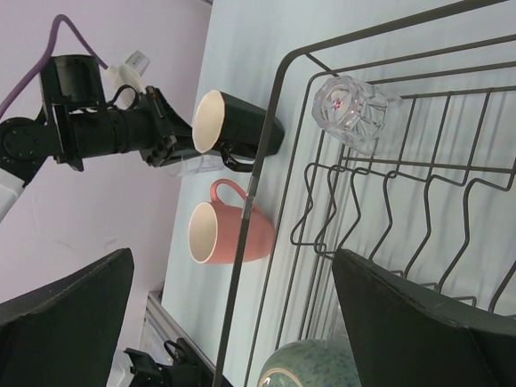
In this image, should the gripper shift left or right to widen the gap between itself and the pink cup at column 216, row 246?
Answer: right
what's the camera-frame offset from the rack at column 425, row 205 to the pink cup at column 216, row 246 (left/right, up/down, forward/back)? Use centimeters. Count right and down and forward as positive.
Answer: [-19.6, 4.8, 11.7]
